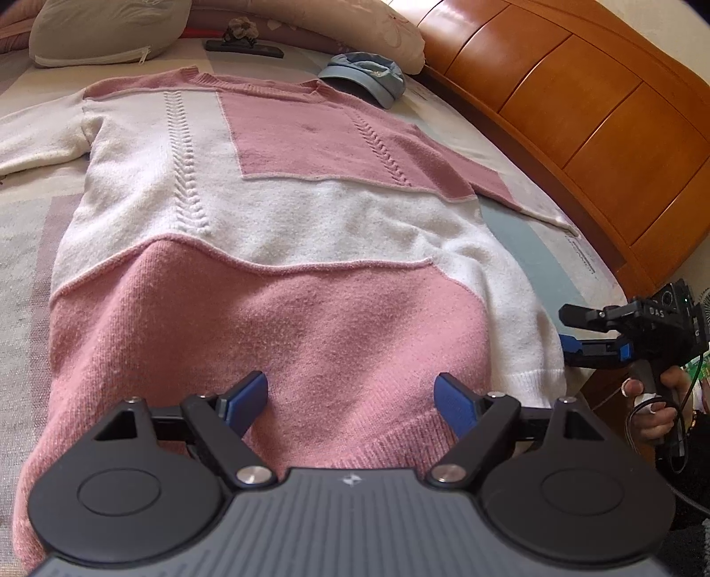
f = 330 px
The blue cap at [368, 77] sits 0.524 m from the camera.
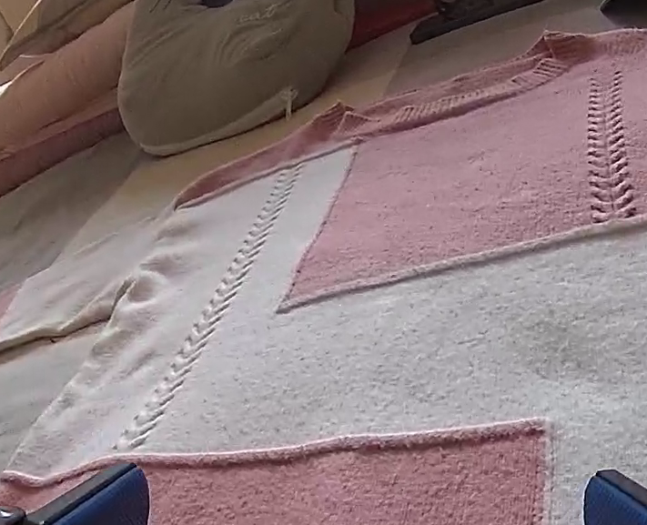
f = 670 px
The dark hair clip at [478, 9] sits 0.689 m from the camera.
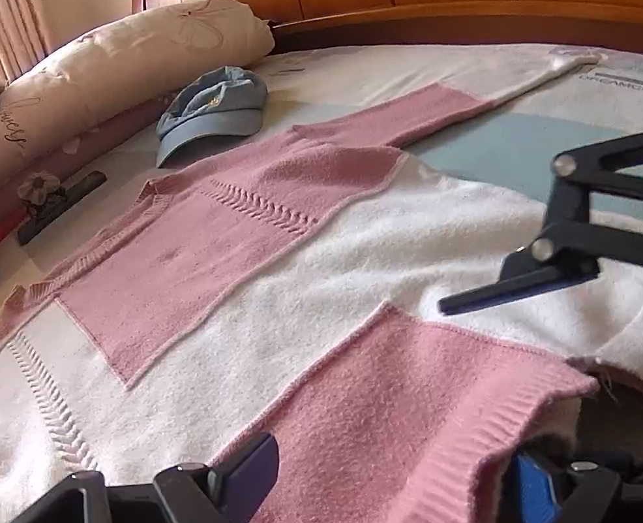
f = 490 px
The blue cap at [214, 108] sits 0.651 m from the camera.
